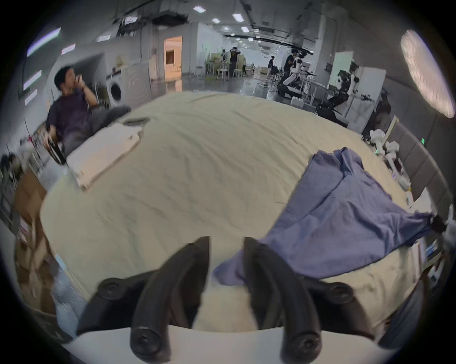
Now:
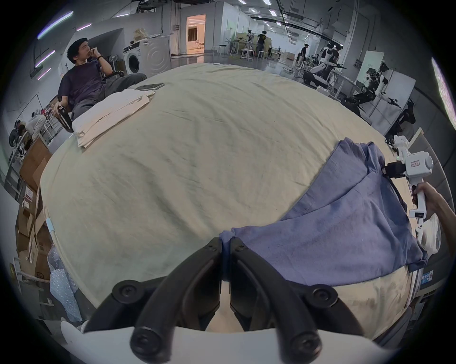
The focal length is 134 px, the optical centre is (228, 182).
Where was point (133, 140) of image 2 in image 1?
[132, 181]
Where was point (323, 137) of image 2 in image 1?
[298, 154]
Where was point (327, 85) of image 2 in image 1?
[301, 94]
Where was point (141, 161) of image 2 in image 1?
[145, 200]
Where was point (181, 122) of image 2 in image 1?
[173, 161]
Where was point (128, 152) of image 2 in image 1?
[130, 192]
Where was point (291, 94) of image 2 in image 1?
[266, 116]
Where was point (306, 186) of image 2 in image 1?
[285, 204]
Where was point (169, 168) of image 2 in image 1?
[171, 205]
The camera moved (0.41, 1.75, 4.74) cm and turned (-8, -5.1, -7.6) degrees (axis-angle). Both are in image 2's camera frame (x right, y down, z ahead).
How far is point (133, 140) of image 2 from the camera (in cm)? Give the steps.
Match in image 1: (132, 181)
Lens distortion: too large to triangulate
Depth by eye ≈ 21.9 cm
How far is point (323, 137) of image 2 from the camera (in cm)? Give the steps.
Match in image 1: (298, 154)
Lens distortion: too large to triangulate
Depth by eye ≈ 28.3 cm
